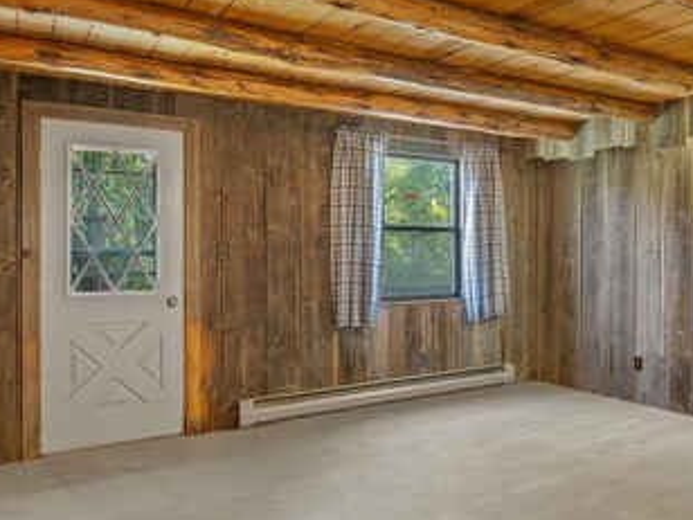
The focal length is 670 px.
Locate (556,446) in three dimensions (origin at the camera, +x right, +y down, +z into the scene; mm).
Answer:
(1289, 1137, 3983)

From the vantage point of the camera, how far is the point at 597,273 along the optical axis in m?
5.33

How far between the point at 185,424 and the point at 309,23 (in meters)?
2.74

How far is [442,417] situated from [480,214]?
1734 millimetres

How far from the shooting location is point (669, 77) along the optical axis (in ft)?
11.6

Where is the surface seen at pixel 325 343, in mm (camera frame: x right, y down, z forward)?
(-122, 610, 5112)

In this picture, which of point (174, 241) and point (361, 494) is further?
point (174, 241)

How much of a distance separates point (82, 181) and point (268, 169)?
1157mm

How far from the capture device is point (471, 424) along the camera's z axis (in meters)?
4.58

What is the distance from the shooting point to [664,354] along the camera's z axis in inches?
186

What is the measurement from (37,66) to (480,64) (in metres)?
2.38

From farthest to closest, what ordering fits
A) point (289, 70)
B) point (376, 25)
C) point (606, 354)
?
1. point (606, 354)
2. point (289, 70)
3. point (376, 25)

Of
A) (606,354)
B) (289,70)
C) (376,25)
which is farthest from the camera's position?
(606,354)

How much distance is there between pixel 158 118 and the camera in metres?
4.56

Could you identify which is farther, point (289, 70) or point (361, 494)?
point (289, 70)

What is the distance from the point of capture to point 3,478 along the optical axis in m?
3.99

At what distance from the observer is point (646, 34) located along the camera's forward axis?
10.4 feet

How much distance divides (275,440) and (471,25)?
2.82 metres

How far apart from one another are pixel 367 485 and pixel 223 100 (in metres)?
2.71

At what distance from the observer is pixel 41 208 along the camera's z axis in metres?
4.34

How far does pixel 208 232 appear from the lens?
474 cm

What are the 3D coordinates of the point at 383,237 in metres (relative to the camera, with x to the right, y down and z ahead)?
(0.32, -0.18, 5.35)
